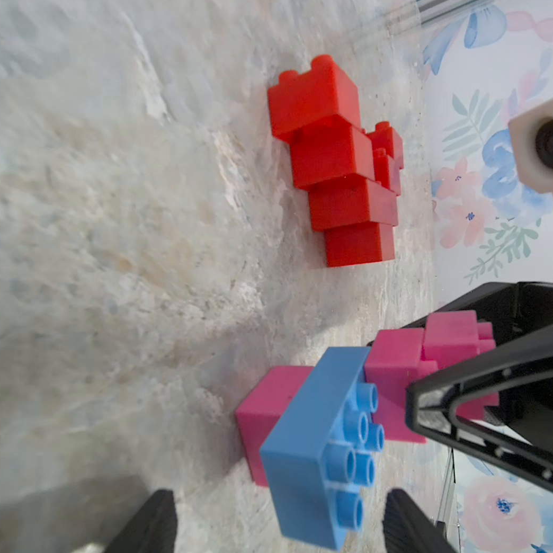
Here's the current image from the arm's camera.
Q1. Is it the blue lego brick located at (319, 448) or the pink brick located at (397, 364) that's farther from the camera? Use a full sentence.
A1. Between the blue lego brick located at (319, 448) and the pink brick located at (397, 364), the one lying at greater depth is the pink brick.

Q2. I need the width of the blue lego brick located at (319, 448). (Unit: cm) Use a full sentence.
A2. The blue lego brick located at (319, 448) measures 3.3 centimeters across.

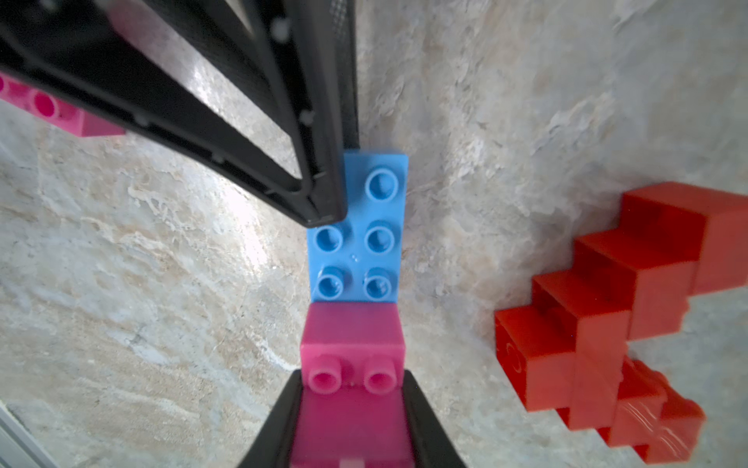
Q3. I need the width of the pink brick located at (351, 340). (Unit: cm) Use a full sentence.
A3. The pink brick located at (351, 340) measures 3.1 centimeters across.

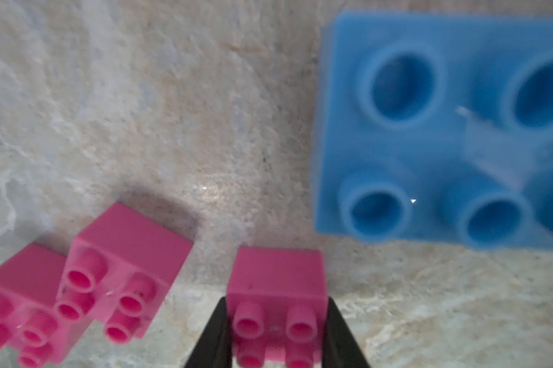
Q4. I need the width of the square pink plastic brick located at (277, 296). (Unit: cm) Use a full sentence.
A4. The square pink plastic brick located at (277, 296) measures 3.1 centimeters across.

